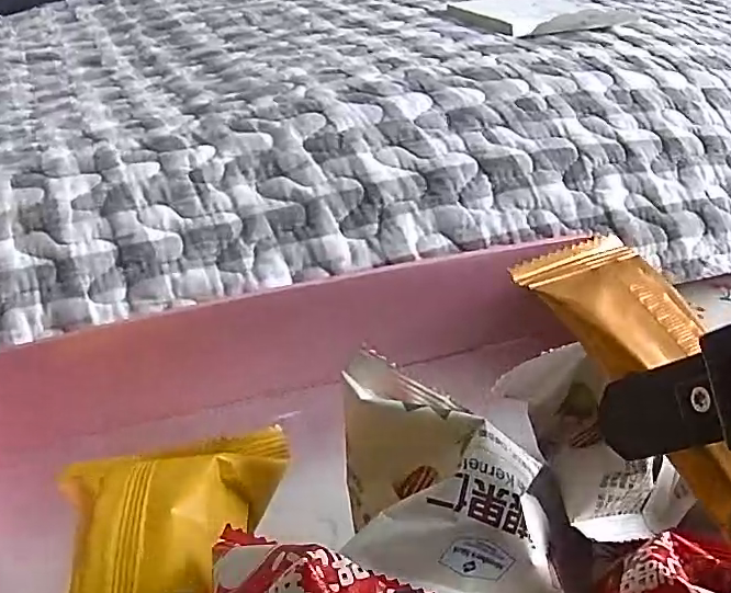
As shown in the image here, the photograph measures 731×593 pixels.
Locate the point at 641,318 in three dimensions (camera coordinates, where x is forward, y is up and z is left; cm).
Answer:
(19.0, -0.4, -6.6)

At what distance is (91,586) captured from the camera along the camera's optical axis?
0.568 feet

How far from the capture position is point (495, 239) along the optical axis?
1.075 ft

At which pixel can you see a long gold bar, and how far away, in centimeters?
(644, 326), 18.9 centimeters

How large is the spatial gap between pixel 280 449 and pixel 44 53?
414 millimetres

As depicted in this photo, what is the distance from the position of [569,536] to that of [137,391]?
0.151 meters

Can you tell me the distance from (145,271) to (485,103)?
170 mm

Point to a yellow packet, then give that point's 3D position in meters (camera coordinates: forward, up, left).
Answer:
[147,524], at (0.187, -0.055, 0.053)

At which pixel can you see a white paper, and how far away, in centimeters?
(531, 14), 47.1 centimeters

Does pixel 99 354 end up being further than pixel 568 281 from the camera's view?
Yes

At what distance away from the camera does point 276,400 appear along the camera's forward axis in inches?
11.45

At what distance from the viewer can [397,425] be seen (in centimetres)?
21.5

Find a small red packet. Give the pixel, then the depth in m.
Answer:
(663, 590), 0.181 m

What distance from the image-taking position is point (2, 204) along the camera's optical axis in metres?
0.315

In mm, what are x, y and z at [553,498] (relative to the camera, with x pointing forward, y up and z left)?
(220, -55, -53)

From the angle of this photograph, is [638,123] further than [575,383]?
Yes

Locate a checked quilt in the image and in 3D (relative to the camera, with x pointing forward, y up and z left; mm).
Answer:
[301, 118], at (353, 78, 27)

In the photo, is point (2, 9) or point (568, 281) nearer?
point (568, 281)

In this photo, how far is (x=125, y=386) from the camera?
0.884ft

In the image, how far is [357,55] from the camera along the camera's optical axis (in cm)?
41.9

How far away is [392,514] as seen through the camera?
19.2 centimetres

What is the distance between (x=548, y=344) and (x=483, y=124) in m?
0.104
